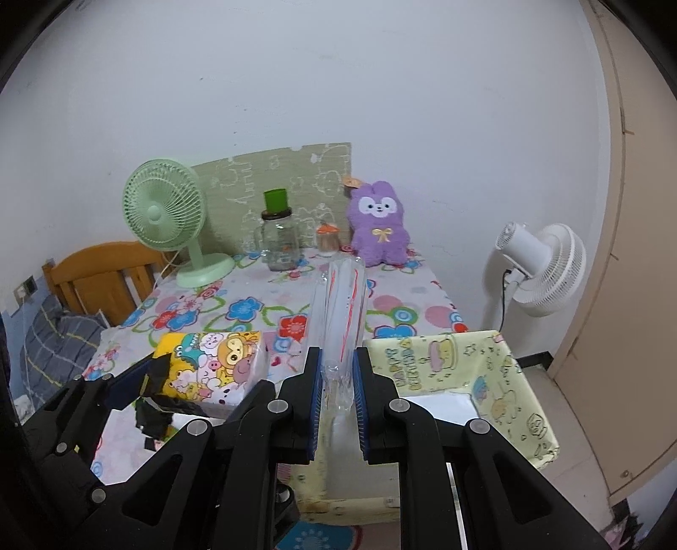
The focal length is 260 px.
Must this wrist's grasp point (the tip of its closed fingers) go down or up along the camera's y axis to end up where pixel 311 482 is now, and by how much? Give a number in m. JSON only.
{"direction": "down", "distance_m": 0.094}

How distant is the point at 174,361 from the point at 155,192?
0.465m

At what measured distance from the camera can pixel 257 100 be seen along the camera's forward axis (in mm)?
516

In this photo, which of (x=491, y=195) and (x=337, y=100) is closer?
(x=337, y=100)

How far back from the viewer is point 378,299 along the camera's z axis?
47.8 cm

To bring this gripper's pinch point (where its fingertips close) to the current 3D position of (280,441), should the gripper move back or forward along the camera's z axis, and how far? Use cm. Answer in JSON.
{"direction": "back", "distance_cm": 6.3}

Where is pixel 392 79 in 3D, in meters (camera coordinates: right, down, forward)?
(0.142, -0.536, 0.493)

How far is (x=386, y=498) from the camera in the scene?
0.119 meters

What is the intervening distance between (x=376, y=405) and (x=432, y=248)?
0.731m

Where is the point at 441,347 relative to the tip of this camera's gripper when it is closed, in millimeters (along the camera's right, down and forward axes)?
(103, 20, 111)

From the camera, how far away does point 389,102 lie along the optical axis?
1.734ft

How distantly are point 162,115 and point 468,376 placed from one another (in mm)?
921

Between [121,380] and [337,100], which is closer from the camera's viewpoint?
[121,380]

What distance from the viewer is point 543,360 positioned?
1054 millimetres

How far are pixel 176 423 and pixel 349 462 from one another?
0.187 metres

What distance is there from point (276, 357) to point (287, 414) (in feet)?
1.010

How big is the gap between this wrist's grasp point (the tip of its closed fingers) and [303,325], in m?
0.305

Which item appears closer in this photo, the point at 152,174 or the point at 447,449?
the point at 447,449

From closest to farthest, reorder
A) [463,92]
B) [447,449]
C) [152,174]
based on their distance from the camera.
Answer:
[447,449], [152,174], [463,92]

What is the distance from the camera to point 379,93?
516mm

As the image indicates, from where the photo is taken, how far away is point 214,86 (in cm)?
47.9

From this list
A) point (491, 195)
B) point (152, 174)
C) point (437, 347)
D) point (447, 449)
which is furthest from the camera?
point (491, 195)

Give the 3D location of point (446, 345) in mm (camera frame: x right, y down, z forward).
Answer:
(110, 55, 240)

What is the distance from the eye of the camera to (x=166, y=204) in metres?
0.430

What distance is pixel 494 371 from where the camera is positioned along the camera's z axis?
22.1cm

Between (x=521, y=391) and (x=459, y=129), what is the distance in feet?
2.210

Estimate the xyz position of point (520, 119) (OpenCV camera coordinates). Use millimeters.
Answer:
(554, -516, 509)
